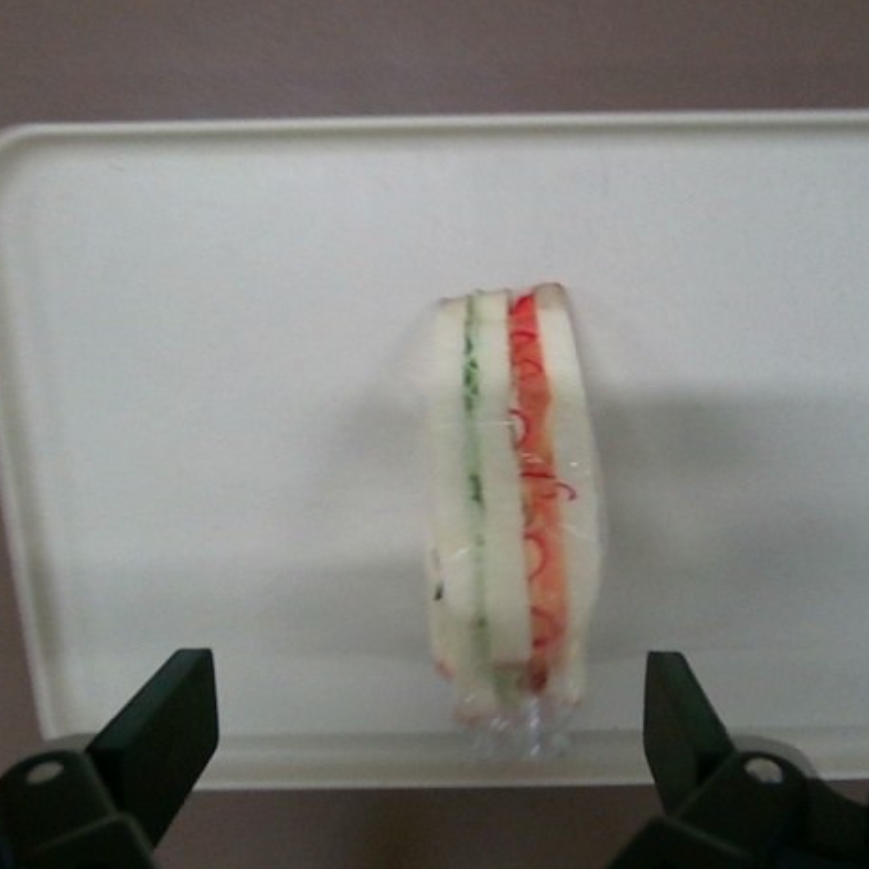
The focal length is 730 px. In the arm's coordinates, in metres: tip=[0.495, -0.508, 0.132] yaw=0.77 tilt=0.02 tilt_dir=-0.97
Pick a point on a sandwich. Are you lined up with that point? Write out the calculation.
Sandwich: at (510, 531)
Going straight down, the gripper lands at: (447, 581)
Gap right in the image ≈ 0.018 m
Gap up in the image ≈ 0.012 m
Image right, in the arm's axes = (cos(yaw), sin(yaw)) = (cos(0.77), sin(0.77)) = (0.718, 0.696)
Image up, in the arm's axes = (-sin(yaw), cos(yaw)) = (-0.696, 0.718)
Move = gap right * image right + gap up * image up = 0.018 * (0.718, 0.696) + 0.012 * (-0.696, 0.718) = (0.005, 0.021) m
Target = tip + move = (0.495, -0.508) + (0.005, 0.021) = (0.500, -0.487) m
Length of the move = sqrt(0.005^2 + 0.021^2) = 0.022 m
Lined up (within 0.02 m)? 0.022 >= 0.02, so no
